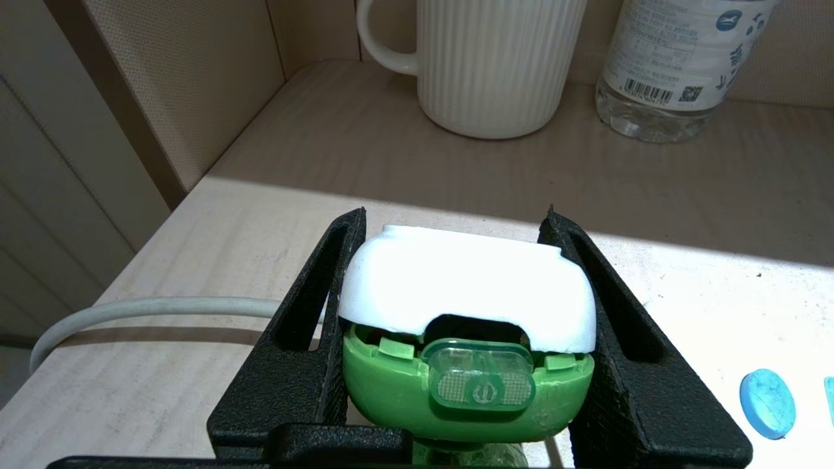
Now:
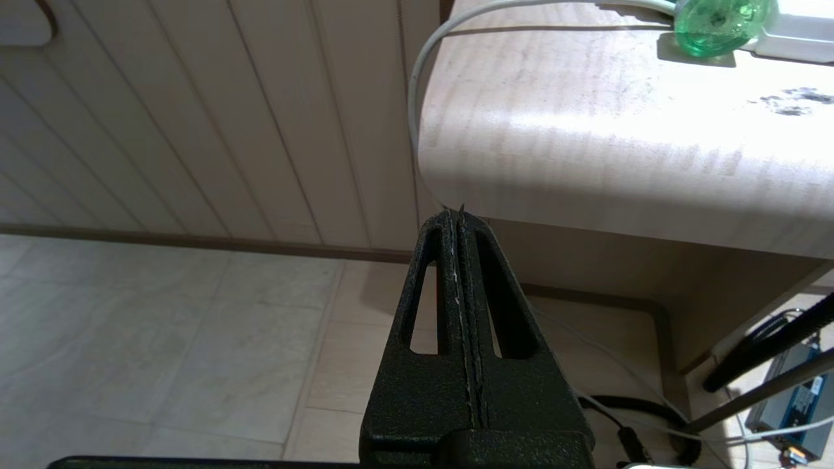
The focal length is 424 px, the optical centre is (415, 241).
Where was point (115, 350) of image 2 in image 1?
out of view
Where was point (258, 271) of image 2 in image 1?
hidden
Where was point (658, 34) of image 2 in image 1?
hidden
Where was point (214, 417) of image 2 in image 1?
out of view
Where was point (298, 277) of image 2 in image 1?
hidden
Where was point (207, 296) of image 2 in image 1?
hidden
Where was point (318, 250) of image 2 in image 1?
hidden
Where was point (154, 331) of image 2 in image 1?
out of view
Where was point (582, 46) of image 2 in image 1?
hidden
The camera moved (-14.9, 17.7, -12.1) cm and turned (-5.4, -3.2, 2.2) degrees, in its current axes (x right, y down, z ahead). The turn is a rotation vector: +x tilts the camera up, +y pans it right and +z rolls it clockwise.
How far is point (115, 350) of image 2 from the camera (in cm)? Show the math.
In image 1: out of view, so can't triangulate
Depth ≈ 102.6 cm
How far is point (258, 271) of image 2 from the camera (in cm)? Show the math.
In image 1: hidden, so can't triangulate
Depth ≈ 111.4 cm
